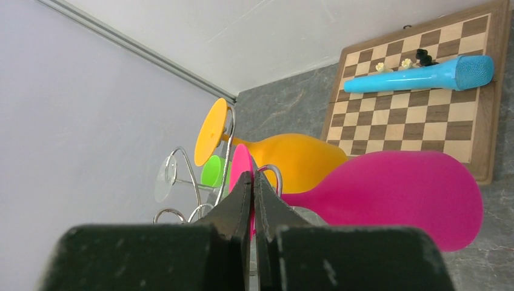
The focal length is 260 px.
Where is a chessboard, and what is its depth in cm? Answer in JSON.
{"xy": [434, 119], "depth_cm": 40.9}
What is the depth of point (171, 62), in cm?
89.7
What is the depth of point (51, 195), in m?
0.705
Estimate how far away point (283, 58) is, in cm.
72.2
